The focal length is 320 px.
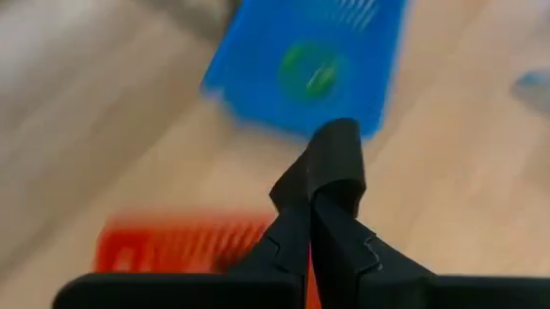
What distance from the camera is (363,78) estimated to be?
270 mm

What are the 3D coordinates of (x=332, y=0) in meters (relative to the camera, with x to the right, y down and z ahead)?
(0.050, -0.135, 0.275)

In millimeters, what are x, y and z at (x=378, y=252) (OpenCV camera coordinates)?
(22, 21, 66)

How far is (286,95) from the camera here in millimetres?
260

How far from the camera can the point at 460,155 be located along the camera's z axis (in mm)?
246

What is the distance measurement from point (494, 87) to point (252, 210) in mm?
235

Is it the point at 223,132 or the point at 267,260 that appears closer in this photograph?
the point at 267,260

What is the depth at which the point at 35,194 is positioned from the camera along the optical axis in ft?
0.747

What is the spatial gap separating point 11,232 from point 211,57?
7.80 inches

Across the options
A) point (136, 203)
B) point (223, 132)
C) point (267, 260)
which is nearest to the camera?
point (267, 260)

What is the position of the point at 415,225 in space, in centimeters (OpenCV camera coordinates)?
(10.1, 5.1, 22.4)

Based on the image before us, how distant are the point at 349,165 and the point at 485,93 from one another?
23.5cm

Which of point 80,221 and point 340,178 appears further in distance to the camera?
point 80,221

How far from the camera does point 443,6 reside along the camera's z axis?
308 mm

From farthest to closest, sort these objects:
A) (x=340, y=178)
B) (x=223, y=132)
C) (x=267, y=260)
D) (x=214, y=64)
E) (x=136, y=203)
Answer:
(x=223, y=132)
(x=136, y=203)
(x=214, y=64)
(x=340, y=178)
(x=267, y=260)

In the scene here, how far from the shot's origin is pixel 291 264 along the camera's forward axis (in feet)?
0.201

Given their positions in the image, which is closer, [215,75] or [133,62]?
[215,75]

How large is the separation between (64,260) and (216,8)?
0.245m

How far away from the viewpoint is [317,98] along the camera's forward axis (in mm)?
260

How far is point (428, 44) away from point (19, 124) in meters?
0.356

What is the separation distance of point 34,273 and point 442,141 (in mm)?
308

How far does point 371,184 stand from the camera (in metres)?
0.235

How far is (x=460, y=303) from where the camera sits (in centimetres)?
3.5
